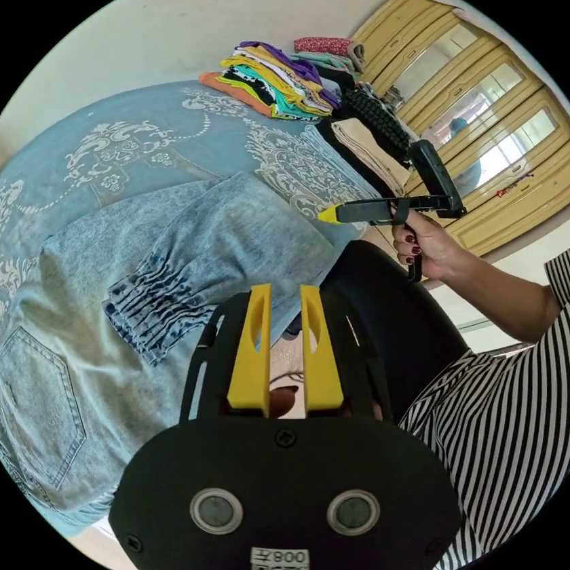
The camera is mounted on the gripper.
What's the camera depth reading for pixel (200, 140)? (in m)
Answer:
0.363
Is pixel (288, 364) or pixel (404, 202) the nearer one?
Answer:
pixel (404, 202)
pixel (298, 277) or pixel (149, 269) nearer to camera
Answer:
pixel (149, 269)
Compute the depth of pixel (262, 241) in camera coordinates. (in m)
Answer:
0.296
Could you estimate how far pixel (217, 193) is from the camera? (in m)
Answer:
0.295
